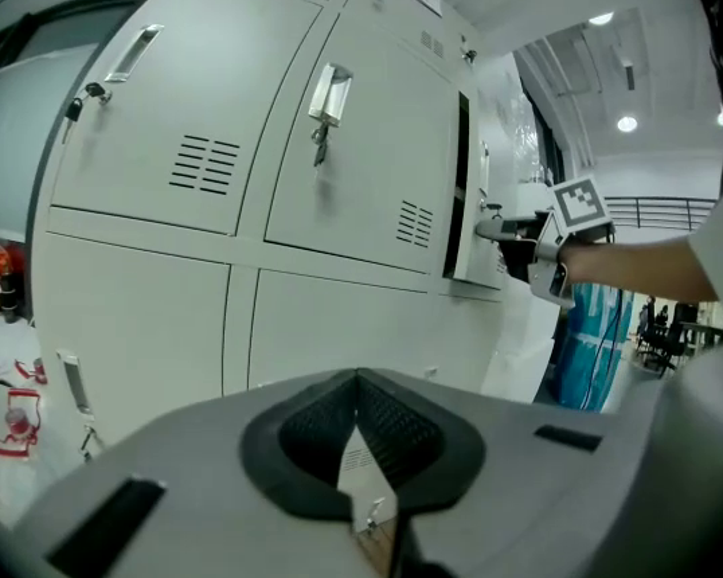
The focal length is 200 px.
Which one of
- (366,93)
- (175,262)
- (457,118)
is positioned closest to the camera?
(175,262)

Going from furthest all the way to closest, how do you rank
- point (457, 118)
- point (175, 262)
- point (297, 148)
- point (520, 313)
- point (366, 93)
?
point (520, 313) > point (457, 118) > point (366, 93) > point (297, 148) > point (175, 262)

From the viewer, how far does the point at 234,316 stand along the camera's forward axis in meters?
0.202

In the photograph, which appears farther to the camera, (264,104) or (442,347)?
(442,347)

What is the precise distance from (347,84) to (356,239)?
22.9 cm

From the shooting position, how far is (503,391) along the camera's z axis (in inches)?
19.11

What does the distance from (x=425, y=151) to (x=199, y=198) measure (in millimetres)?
330

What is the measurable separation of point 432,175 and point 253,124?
0.274 metres

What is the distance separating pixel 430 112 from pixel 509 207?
325mm

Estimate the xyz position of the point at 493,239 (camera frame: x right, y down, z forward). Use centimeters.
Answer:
(20.5, -7.2, 27.6)

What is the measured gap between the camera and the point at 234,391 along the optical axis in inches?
8.42

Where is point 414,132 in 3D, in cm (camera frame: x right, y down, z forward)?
(8.9, -25.1, 26.8)

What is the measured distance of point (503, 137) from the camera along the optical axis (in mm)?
401

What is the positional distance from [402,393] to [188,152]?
280 millimetres

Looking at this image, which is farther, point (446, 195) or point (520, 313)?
point (520, 313)

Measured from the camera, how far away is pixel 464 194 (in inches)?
13.69

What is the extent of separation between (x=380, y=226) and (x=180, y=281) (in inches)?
9.92

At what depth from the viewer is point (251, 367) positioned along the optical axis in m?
0.220

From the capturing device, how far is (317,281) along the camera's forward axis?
0.791 ft

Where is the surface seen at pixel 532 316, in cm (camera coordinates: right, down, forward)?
(48.0, 8.5, 47.6)

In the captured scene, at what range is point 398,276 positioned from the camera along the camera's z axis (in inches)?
11.75

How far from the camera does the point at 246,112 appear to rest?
159 millimetres

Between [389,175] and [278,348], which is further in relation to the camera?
[389,175]
